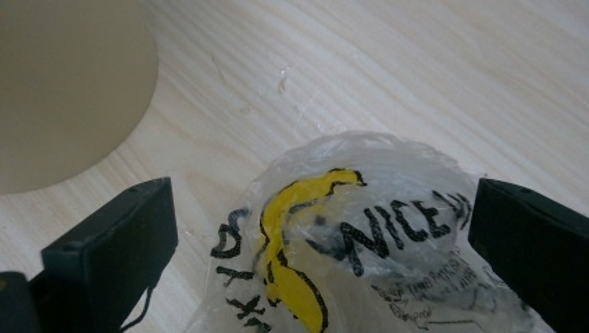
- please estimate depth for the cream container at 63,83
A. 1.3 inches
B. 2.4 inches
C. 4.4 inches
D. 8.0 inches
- C.
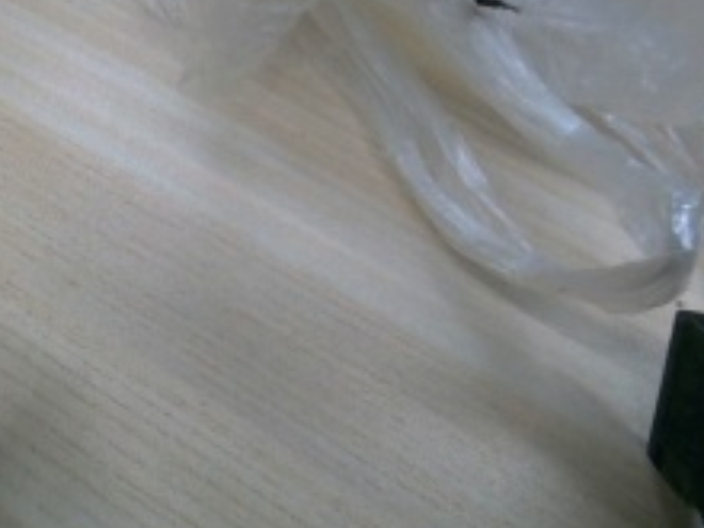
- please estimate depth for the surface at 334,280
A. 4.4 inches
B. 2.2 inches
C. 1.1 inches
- A.
